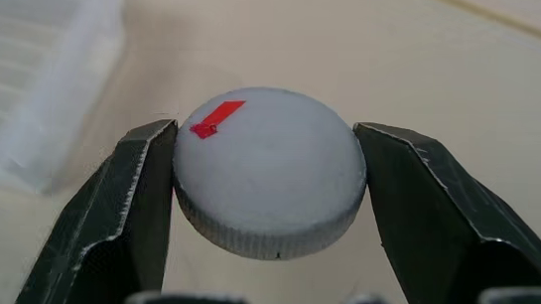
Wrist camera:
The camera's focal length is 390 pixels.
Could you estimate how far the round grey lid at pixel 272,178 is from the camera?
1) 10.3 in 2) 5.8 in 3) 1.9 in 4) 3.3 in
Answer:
4)
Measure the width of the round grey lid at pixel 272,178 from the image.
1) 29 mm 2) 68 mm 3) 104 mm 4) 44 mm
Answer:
4)
